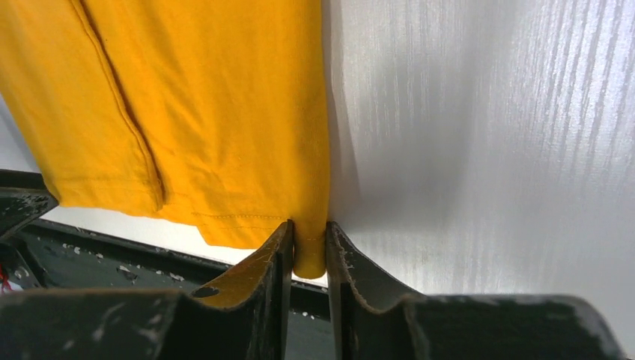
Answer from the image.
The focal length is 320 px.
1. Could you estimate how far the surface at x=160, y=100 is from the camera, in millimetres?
Approximately 156 mm
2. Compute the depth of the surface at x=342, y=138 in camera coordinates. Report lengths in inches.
Approximately 4.9 in
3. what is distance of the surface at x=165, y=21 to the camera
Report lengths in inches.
Approximately 5.3 in
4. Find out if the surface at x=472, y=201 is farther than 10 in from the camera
No
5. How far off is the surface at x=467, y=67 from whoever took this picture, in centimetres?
Approximately 9.7 cm
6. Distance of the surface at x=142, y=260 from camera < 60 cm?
Yes
